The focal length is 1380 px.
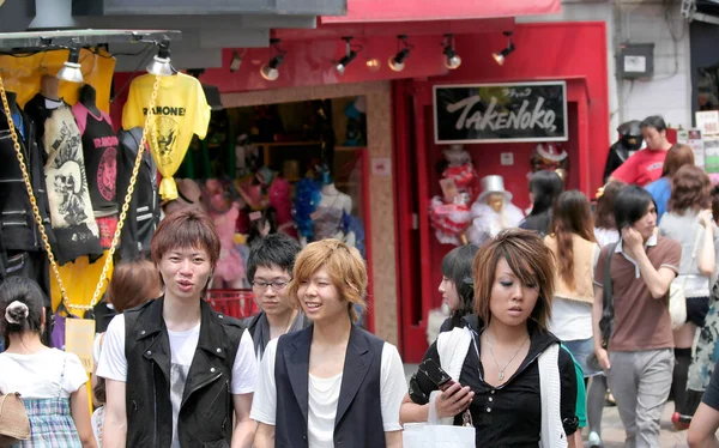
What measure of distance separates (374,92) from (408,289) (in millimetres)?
2064

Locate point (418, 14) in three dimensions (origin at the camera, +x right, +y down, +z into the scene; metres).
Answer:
(0.47, -1.67, 11.03)

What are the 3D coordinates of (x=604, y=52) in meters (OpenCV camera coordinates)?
(2.63, -1.85, 14.80)

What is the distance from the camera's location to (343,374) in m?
4.82

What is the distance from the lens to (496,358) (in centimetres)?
459

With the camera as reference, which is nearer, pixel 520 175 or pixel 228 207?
pixel 228 207

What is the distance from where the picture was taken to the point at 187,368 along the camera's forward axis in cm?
490

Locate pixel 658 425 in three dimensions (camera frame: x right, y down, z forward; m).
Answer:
(1.74, 1.18, 8.02)

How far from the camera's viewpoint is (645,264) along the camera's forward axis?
784 cm

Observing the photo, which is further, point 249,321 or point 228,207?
point 228,207

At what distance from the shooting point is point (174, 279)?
4.92 meters

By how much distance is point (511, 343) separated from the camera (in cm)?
463

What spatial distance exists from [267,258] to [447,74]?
8792 millimetres

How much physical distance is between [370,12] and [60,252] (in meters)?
4.18

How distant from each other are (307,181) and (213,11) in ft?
15.3

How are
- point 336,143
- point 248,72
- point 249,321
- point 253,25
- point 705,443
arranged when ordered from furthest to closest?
point 336,143 → point 248,72 → point 253,25 → point 249,321 → point 705,443

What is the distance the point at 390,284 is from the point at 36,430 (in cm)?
863

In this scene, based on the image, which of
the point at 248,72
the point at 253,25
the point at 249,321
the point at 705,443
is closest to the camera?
the point at 705,443

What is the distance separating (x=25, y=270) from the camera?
23.4 feet

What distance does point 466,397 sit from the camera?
4.42 meters

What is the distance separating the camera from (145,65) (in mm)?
8375

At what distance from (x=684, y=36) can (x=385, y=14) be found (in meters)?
5.89

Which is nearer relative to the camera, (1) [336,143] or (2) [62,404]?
(2) [62,404]
